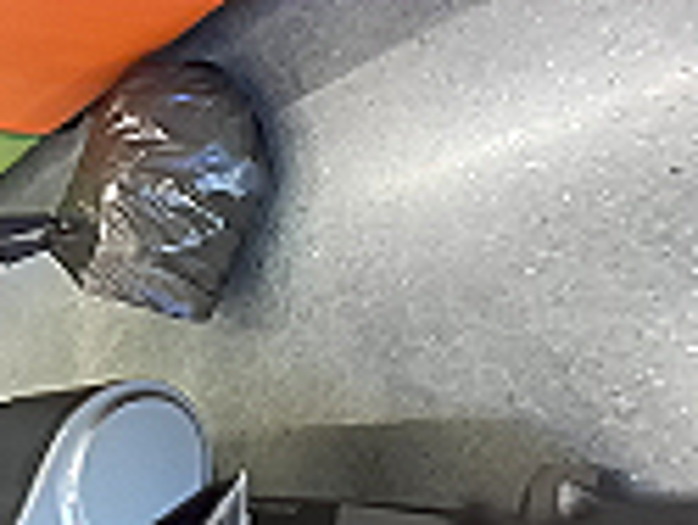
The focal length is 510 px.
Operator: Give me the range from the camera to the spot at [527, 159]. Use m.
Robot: 0.514 meters.
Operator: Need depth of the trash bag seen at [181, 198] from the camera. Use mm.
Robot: 590 millimeters.
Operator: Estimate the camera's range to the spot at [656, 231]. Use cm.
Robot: 45.3 centimeters.
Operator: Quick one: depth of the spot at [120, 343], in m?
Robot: 0.909 meters.
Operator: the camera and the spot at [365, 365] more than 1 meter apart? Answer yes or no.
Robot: No.
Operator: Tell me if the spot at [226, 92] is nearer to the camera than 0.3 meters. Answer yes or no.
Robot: No.
